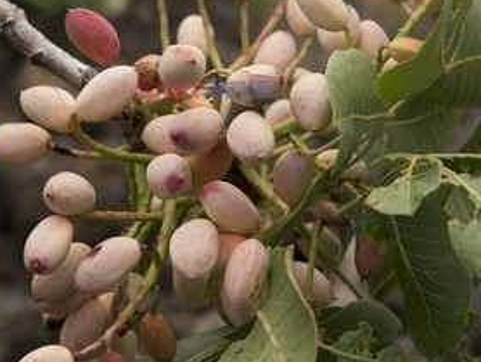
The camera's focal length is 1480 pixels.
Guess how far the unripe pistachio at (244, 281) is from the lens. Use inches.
14.3 inches
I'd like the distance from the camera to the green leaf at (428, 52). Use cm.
35.8 centimeters
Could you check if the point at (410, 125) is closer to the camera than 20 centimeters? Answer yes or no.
no
